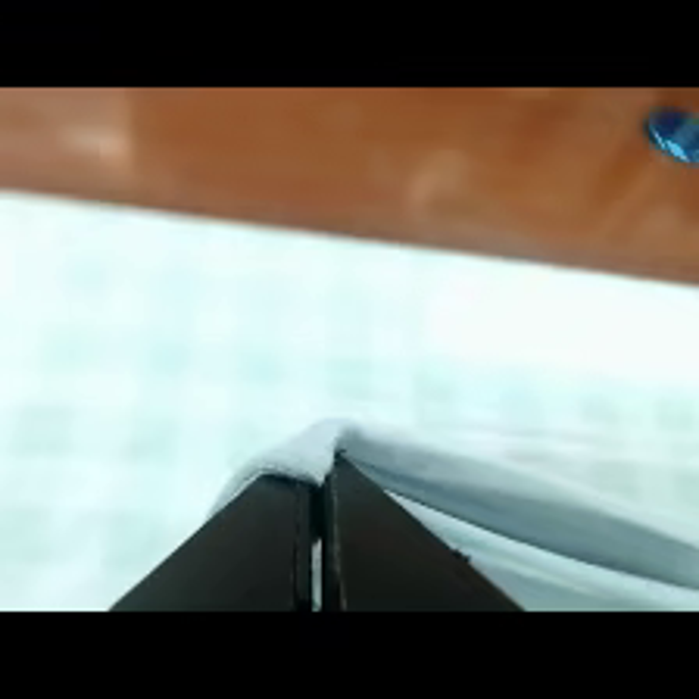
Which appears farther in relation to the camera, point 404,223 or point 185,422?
point 404,223

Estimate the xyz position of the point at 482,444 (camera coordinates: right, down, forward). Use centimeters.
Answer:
(13.0, 6.9, 62.5)

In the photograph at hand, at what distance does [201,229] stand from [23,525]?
305 millimetres

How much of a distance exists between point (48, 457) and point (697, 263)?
66.7cm

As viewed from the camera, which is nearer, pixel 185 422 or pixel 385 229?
pixel 185 422

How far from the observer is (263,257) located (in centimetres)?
68.2

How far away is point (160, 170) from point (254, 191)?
0.290ft

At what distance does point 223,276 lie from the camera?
66.1cm

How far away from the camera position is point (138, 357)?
1.964 ft

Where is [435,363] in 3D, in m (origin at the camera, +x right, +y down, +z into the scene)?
(0.096, 0.002, 0.659)

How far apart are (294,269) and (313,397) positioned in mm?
133

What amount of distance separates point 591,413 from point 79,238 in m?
0.475

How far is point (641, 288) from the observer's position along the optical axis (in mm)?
763

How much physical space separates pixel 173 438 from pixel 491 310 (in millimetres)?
322

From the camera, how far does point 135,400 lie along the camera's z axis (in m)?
0.576

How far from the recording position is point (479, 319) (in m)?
0.696

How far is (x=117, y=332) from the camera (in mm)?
607

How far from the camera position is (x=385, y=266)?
706 millimetres

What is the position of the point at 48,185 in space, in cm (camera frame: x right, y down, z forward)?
(-24.7, -15.7, 66.8)

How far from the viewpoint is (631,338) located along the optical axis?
2.374ft
